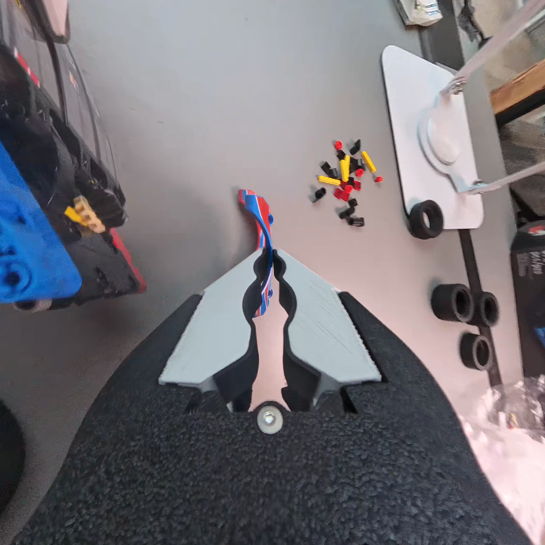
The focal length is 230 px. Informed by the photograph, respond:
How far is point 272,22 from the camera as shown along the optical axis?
20.9 centimetres

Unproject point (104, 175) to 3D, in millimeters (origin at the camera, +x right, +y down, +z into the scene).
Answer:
(-66, -38, 90)

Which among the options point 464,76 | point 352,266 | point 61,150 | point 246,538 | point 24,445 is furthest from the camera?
point 464,76

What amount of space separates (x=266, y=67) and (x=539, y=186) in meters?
3.380

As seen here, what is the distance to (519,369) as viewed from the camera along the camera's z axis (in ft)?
1.103

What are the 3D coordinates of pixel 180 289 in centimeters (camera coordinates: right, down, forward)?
(-6.2, 1.2, 15.5)

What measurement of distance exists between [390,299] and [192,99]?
25.1 centimetres

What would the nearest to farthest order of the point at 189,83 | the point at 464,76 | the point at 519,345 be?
1. the point at 189,83
2. the point at 464,76
3. the point at 519,345

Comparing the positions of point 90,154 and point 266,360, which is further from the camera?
point 266,360

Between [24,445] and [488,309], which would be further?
[488,309]

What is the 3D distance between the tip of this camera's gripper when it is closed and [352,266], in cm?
10.4

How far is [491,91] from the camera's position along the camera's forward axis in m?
1.801

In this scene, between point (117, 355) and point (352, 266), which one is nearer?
point (117, 355)

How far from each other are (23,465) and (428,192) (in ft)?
1.333

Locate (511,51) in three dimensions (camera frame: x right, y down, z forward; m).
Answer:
(2.335, -2.153, 2.230)

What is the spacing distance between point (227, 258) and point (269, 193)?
6.7 centimetres

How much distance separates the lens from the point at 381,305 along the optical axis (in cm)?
23.2

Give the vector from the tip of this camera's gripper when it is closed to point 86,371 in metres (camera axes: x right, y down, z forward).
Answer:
(-0.106, 0.071, -0.022)

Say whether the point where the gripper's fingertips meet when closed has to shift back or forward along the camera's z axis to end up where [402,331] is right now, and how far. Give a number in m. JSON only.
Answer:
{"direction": "forward", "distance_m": 0.089}

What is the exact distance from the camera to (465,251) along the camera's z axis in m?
0.308

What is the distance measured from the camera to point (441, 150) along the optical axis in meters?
0.285

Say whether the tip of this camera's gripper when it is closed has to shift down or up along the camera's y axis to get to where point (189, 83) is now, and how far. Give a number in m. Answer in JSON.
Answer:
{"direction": "up", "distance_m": 0.127}

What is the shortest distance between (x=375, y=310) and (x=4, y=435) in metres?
0.263

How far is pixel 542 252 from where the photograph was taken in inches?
12.87

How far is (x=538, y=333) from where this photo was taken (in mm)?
325

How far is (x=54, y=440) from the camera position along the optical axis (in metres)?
0.122

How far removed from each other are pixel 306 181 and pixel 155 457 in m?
0.209
